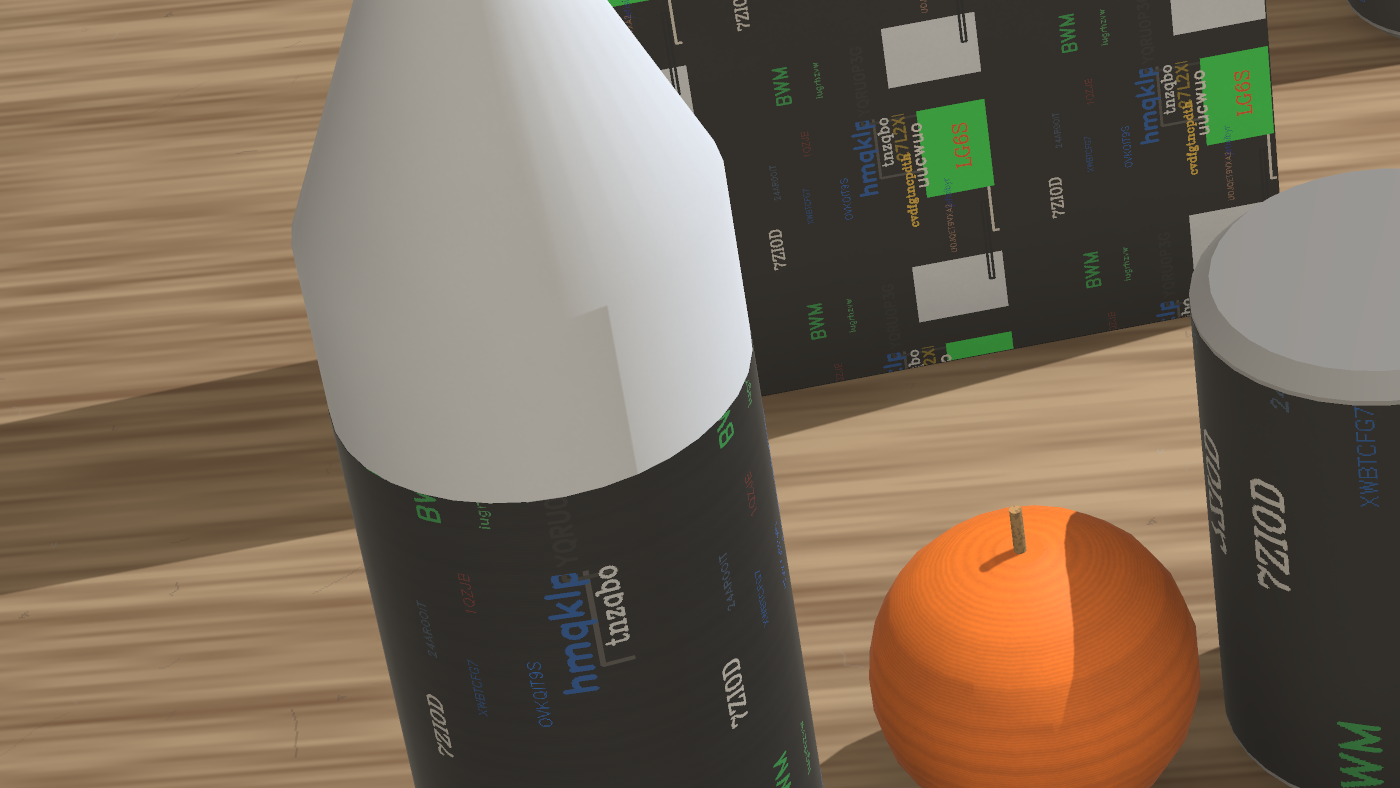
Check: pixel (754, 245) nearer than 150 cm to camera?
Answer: Yes
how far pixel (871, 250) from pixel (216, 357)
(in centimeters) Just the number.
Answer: 16.8
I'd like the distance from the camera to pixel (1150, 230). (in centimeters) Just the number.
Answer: 103.4
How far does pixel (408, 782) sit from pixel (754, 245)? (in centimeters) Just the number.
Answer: 15.1
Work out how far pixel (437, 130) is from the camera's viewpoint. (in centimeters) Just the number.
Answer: 75.2
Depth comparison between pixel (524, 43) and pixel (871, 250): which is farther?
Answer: pixel (871, 250)
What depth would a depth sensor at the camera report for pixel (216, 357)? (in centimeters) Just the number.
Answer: 109.0
